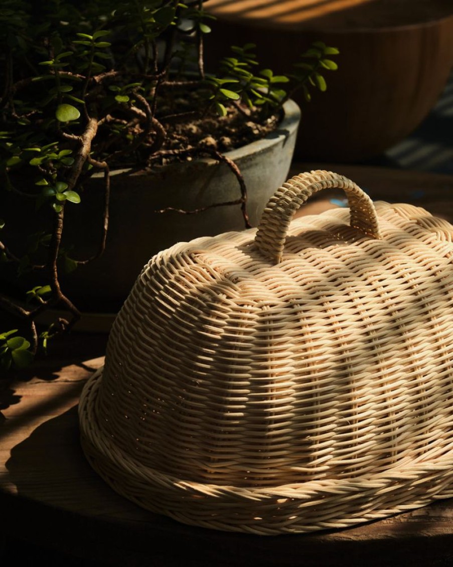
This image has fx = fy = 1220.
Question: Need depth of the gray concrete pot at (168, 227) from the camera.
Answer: I'd estimate 107.1 centimeters.

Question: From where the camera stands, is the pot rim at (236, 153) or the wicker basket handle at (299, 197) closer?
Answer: I'd say the wicker basket handle.

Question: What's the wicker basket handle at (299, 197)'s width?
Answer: About 8.3 centimeters.

